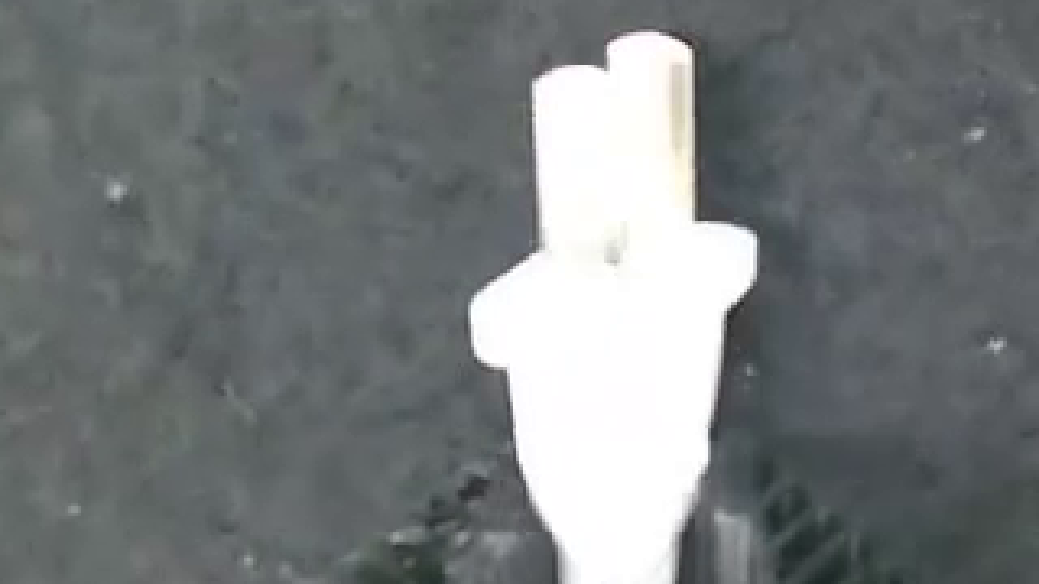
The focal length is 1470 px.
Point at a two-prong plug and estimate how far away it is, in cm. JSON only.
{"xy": [612, 355], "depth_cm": 10.4}
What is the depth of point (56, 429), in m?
0.11
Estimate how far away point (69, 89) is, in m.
0.11
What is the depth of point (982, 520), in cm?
12.3
